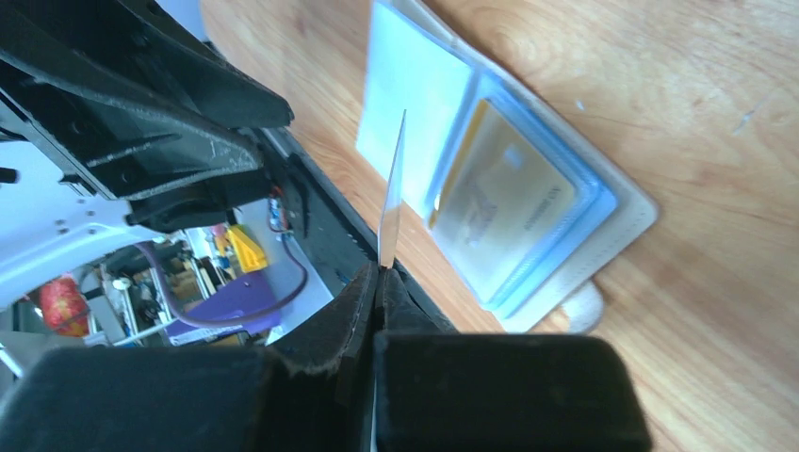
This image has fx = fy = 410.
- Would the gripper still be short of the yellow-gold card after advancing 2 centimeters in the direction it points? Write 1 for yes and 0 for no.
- 1
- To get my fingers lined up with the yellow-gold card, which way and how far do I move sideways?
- Estimate: 5.1 centimeters right.
